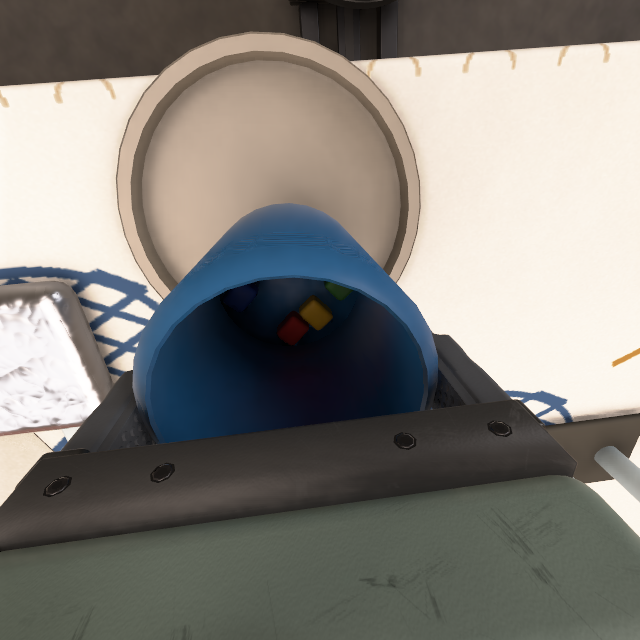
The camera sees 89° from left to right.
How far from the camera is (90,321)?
0.950 ft

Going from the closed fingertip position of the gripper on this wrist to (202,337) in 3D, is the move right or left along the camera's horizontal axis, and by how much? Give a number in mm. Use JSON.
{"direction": "left", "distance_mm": 50}

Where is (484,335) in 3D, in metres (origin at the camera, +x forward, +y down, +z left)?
(0.335, 0.016, -0.169)

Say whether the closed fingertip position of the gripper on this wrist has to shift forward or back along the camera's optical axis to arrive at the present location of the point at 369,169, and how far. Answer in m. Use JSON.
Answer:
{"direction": "forward", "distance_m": 0.091}

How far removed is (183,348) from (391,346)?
9.7cm

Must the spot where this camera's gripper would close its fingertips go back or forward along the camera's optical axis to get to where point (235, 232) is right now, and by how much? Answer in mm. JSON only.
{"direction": "back", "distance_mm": 24}

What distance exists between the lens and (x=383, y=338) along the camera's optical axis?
17.0 cm

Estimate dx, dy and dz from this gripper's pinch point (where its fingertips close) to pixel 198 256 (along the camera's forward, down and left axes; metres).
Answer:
(0.107, -0.063, 0.087)

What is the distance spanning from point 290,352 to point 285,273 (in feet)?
0.498

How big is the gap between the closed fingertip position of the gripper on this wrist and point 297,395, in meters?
0.044

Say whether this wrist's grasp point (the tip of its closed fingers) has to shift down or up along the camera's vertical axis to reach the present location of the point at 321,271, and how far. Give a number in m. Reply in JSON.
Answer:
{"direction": "up", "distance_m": 0.023}

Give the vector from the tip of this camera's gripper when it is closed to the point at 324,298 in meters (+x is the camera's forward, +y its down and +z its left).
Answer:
(0.067, -0.025, -0.017)

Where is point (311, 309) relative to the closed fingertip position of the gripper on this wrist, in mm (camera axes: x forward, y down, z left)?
(54, -17, -8)

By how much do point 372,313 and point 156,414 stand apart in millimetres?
124

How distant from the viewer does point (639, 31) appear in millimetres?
869

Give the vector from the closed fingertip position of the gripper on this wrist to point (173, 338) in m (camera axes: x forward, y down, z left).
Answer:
(-0.028, -0.002, 0.047)

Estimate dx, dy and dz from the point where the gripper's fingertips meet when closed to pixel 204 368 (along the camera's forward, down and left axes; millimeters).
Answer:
(2, 15, 45)

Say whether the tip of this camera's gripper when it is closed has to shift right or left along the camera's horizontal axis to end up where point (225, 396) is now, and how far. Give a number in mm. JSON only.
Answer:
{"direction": "left", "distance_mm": 35}

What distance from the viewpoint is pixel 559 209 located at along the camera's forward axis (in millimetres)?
286

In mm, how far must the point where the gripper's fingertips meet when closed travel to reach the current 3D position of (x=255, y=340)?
80
